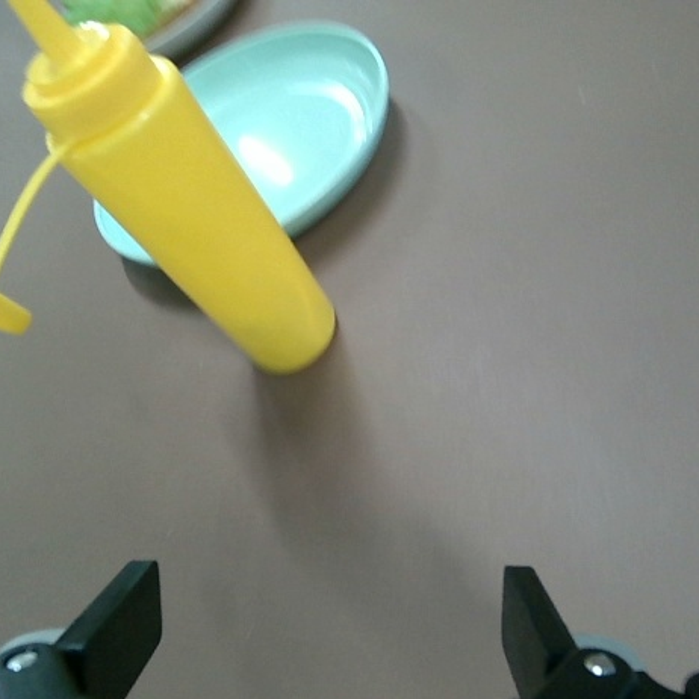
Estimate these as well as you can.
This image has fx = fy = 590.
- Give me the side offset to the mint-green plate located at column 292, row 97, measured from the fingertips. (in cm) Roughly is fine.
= left: 4
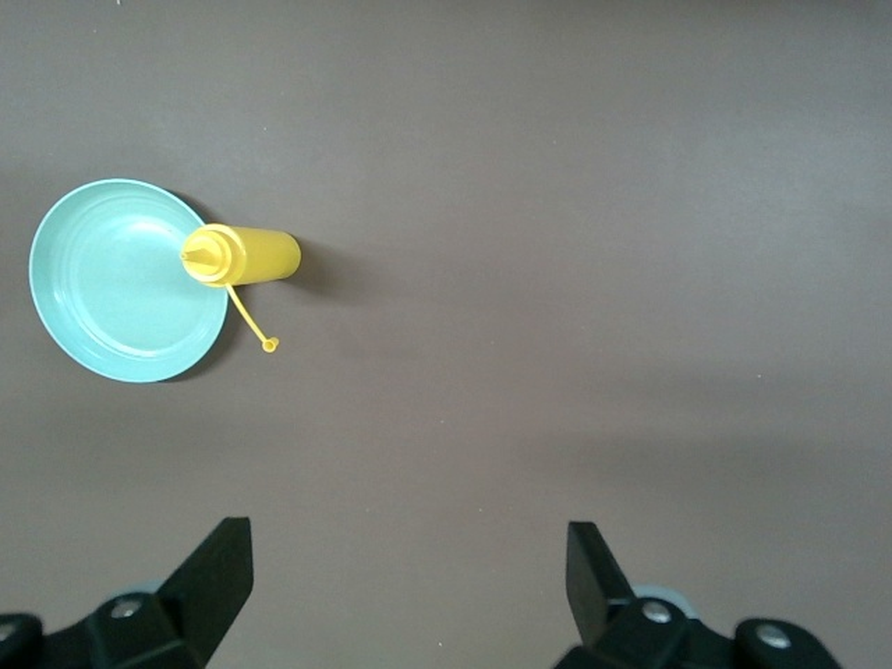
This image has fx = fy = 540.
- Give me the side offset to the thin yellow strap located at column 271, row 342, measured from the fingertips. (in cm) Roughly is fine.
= left: 13
